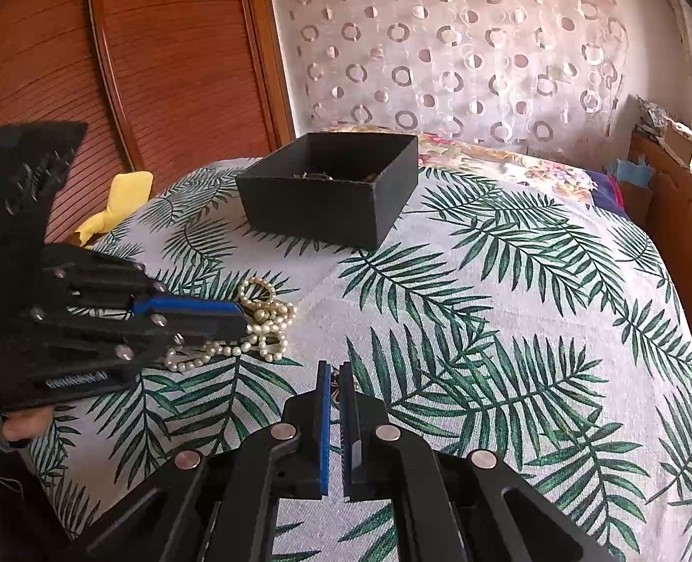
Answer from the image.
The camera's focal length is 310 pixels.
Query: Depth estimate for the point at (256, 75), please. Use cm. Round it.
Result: 111 cm
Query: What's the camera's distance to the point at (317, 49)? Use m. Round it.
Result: 1.75 m
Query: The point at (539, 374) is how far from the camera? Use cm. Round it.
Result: 14 cm
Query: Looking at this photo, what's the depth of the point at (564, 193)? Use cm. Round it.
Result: 88 cm
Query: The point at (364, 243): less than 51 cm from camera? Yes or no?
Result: yes
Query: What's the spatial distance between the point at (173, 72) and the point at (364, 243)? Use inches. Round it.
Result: 42 in
